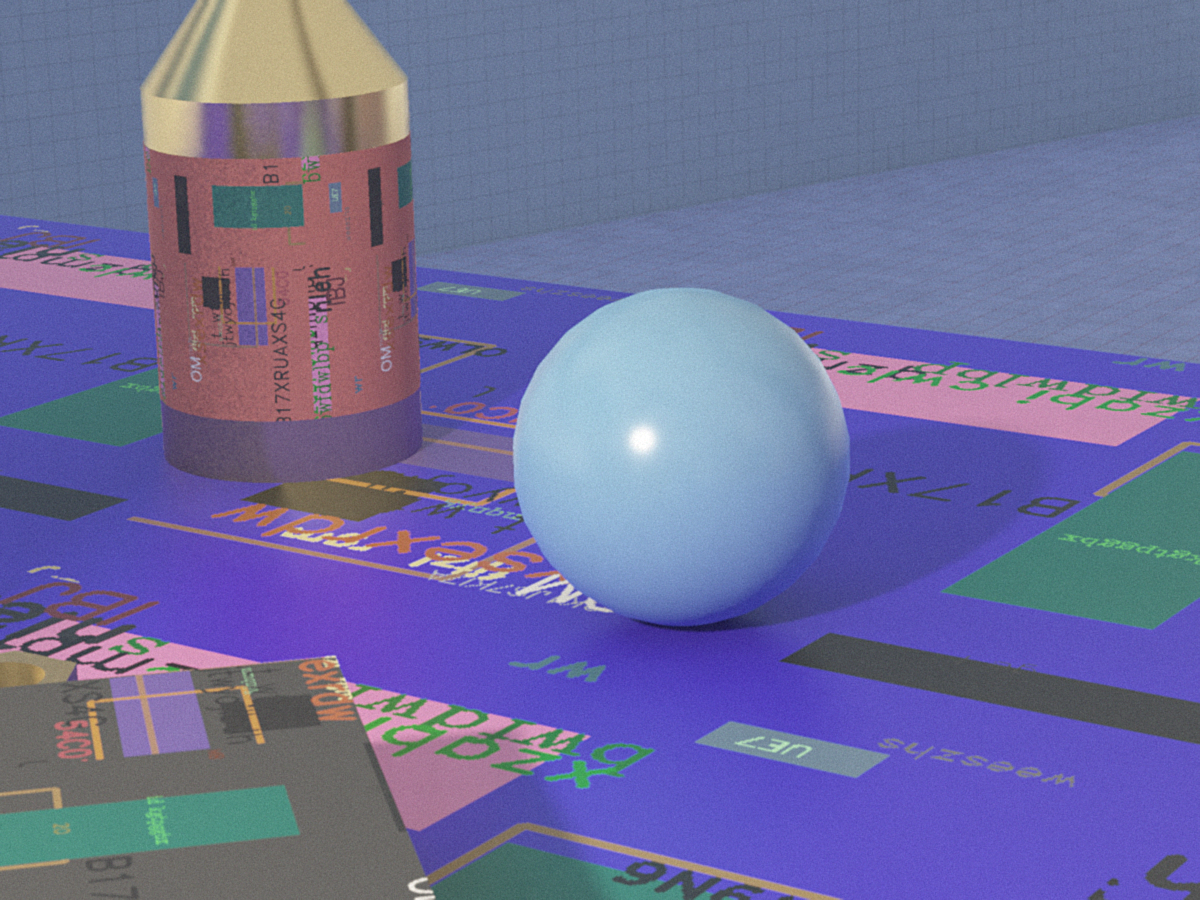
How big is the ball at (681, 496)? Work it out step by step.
Physical span ≈ 6.5 cm
Edges: (681, 288), (681, 625)
Span in the image = 625 − 288 = 337 px
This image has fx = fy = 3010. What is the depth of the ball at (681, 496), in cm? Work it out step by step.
Distance = focal length × physical span ÷ span in the image = 3010 × 6.5 ÷ 337 = 58.1 cm
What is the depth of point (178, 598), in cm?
62.5
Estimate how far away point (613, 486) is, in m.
0.567
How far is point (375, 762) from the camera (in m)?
0.446
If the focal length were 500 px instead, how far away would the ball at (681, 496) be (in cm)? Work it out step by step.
Distance = focal length × physical span ÷ span in the image = 500 × 6.5 ÷ 337 = 9.6 cm
